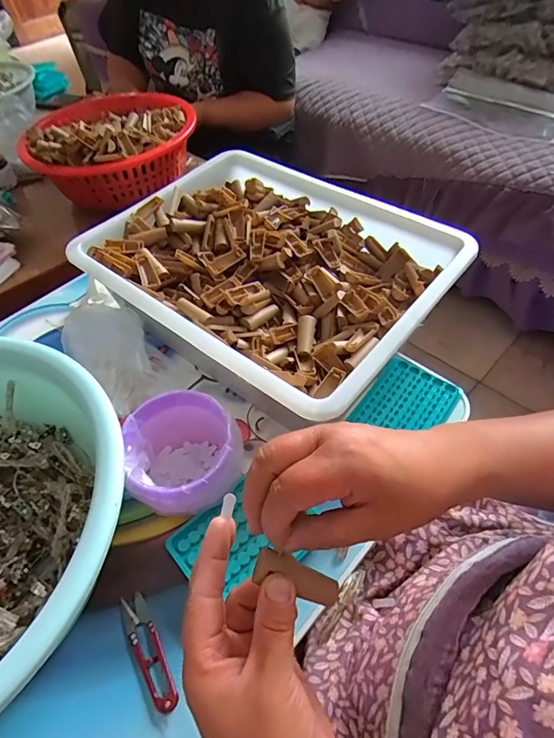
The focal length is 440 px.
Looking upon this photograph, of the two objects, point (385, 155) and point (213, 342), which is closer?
point (213, 342)

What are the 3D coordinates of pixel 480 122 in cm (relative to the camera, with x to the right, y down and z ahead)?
(50.7, -61.3, 109.8)

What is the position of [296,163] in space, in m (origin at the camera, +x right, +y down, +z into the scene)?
(0.059, -0.619, 1.326)

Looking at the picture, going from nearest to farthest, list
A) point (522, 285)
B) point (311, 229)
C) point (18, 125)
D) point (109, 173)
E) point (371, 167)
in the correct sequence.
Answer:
1. point (311, 229)
2. point (109, 173)
3. point (18, 125)
4. point (522, 285)
5. point (371, 167)

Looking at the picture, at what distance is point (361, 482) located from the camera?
0.787 ft

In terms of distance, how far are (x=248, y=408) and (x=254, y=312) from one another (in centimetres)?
11.9

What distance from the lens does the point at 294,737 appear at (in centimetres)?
21.7

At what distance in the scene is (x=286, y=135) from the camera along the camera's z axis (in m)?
1.30

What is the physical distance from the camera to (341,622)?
41.7 cm

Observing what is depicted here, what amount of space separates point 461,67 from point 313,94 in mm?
409

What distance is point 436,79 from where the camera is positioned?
4.080 ft

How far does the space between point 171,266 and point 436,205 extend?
785 mm

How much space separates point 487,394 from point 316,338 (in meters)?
0.81

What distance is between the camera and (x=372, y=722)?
306mm

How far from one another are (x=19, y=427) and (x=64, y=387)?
11.6 cm

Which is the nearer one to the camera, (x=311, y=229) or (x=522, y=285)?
(x=311, y=229)

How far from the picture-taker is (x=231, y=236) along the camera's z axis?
58.4 centimetres

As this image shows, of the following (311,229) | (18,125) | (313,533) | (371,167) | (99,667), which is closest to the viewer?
(313,533)

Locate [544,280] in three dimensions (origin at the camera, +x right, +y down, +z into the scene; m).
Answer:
(0.635, -0.209, 1.047)

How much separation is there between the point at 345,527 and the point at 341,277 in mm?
365

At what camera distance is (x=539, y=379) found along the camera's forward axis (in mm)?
1144

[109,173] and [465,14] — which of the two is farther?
[465,14]

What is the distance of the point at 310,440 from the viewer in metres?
0.26
